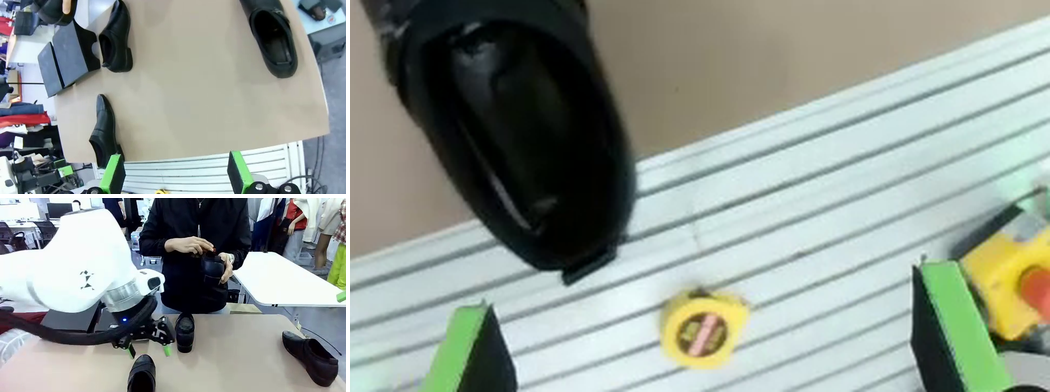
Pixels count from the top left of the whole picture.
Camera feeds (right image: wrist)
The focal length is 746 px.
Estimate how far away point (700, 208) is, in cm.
53.0
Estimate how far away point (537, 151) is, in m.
0.275
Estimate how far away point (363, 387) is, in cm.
50.4
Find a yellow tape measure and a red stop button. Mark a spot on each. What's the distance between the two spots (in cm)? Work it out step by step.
Yellow tape measure: pixel (697, 327), depth ≈ 53.1 cm
Red stop button: pixel (1028, 284), depth ≈ 52.5 cm
Gap in the image plane ≈ 25.7 cm
Depth gap = 53.1 − 52.5 = 0.6 cm
Straight-line distance = √(gap in the image plane² + depth gap²) = √(25.7² + 0.6²) = 25.7 cm
